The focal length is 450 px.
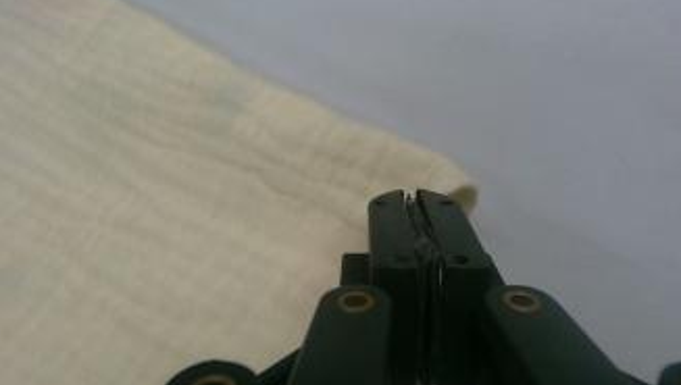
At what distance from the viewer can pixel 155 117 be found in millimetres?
162

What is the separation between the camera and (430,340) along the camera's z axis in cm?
7.6

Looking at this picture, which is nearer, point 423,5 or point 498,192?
point 498,192

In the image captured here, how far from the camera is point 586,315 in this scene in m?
0.11

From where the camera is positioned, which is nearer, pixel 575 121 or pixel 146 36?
pixel 575 121

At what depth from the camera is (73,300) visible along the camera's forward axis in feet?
0.39

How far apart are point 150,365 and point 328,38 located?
0.412 ft

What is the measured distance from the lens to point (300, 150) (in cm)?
12.9

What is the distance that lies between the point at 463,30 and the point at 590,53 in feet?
0.14

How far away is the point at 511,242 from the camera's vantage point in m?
0.12

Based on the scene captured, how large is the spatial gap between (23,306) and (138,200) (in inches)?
1.51

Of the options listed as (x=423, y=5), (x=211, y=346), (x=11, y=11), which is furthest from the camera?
(x=11, y=11)

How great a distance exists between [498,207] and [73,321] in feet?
0.38

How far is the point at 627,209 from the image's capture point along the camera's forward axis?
120mm

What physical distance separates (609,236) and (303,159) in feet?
0.28

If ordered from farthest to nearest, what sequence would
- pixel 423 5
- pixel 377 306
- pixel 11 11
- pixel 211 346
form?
pixel 11 11, pixel 423 5, pixel 211 346, pixel 377 306

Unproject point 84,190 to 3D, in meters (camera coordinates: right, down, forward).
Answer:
(-0.079, -0.001, 0.146)

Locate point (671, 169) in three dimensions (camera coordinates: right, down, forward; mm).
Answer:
(95, -7, 122)

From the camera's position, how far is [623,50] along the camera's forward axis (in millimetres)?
143

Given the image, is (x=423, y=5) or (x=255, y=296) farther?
(x=423, y=5)

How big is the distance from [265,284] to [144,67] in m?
0.11

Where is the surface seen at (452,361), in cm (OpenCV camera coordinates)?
(1.9, 2.8, 7.4)

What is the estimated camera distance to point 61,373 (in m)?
0.10
